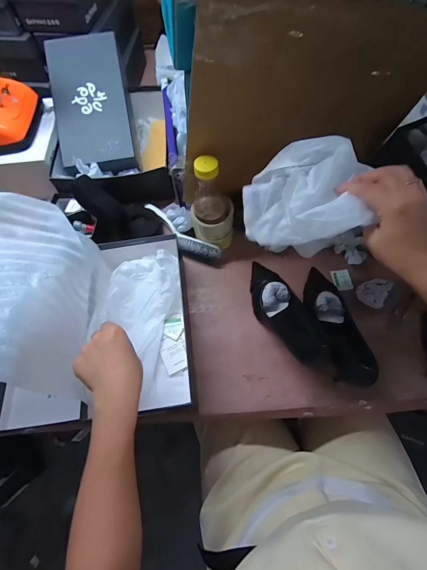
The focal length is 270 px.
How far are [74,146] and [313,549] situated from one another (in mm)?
763

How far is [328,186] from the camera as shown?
0.332m

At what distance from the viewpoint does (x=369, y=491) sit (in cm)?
39.0

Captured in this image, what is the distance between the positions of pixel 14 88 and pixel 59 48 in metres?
0.137

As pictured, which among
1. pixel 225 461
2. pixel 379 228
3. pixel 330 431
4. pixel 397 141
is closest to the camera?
pixel 379 228

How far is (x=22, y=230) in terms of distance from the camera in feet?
1.249

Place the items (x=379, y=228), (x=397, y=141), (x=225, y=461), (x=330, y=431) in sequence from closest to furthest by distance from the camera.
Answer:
(x=379, y=228) < (x=397, y=141) < (x=225, y=461) < (x=330, y=431)

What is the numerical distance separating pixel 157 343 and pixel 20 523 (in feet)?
3.329

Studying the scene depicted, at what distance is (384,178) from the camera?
0.295 metres

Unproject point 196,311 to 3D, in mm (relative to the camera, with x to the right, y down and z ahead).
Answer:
(-34, 52, 540)

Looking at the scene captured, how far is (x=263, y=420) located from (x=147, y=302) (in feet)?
1.015

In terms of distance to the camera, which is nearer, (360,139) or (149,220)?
(360,139)

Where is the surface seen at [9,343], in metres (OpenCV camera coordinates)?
(-0.208, 0.060, 0.283)

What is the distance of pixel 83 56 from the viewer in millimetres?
618

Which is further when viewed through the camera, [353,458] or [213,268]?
[213,268]

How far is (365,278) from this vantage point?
1.799 feet

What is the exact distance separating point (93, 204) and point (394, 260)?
1.728ft

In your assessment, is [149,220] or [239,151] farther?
[149,220]

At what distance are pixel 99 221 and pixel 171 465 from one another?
0.940 meters

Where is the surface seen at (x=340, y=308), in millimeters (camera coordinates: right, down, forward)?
(235, 43, 503)

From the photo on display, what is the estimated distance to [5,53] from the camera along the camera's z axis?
70.6cm

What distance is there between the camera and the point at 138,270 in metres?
0.522

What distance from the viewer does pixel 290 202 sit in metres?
0.329
